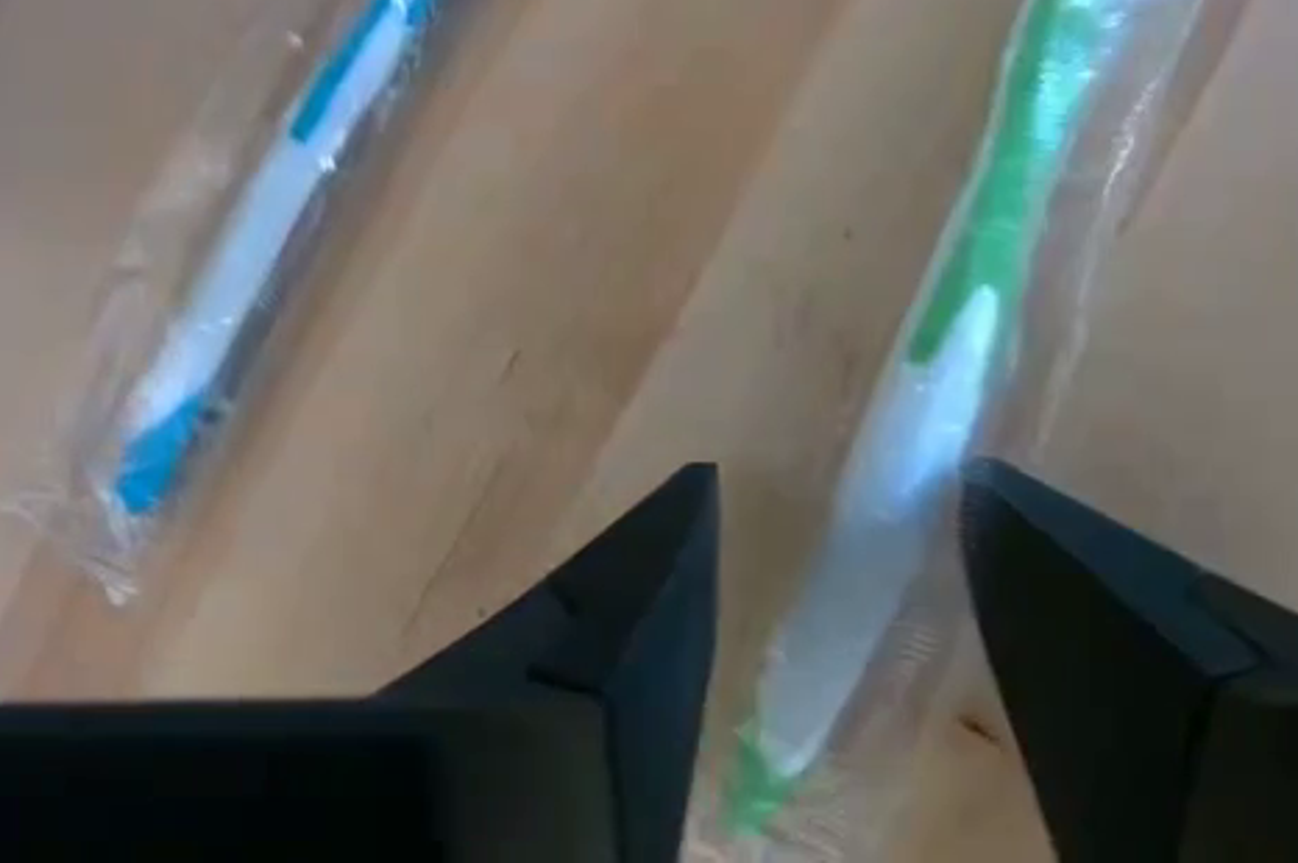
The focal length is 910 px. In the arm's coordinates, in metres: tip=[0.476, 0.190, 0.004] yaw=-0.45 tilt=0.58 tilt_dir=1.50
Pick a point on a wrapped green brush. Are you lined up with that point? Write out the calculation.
Wrapped green brush: pixel (959, 321)
Spot straight below the gripper: (863, 507)
Error right in the image ≈ 0.012 m
Error up in the image ≈ 0.023 m
Image right, in the arm's axes = (cos(yaw), sin(yaw)) = (cos(-0.45), sin(-0.45)) = (0.900, -0.435)
Image up, in the arm's axes = (-sin(yaw), cos(yaw)) = (0.435, 0.900)
Move = error right × image right + error up × image up = 0.012 × (0.900, -0.435) + 0.023 × (0.435, 0.900) = (0.021, 0.015) m
Target = tip + move = (0.476, 0.190) + (0.021, 0.015) = (0.497, 0.205) m
Distance to move = √(0.021² + 0.015²) = 0.026 m
Lined up (within 0.02 m)? 0.026 ≥ 0.02, so no
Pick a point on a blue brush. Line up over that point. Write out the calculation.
Blue brush: pixel (307, 171)
Spot straight below the gripper: (863, 507)
Error right in the image ≈ -0.081 m
Error up in the image ≈ 0.048 m
Image right, in the arm's axes = (cos(yaw), sin(yaw)) = (cos(-0.45), sin(-0.45)) = (0.900, -0.435)
Image up, in the arm's axes = (-sin(yaw), cos(yaw)) = (0.435, 0.900)
Move = error right × image right + error up × image up = -0.081 × (0.900, -0.435) + 0.048 × (0.435, 0.900) = (-0.052, 0.078) m
Target = tip + move = (0.476, 0.190) + (-0.052, 0.078) = (0.424, 0.268) m
Distance to move = √((-0.052)² + 0.078²) = 0.094 m
Lined up before the move (within 0.02 m)? 0.094 ≥ 0.02, so no
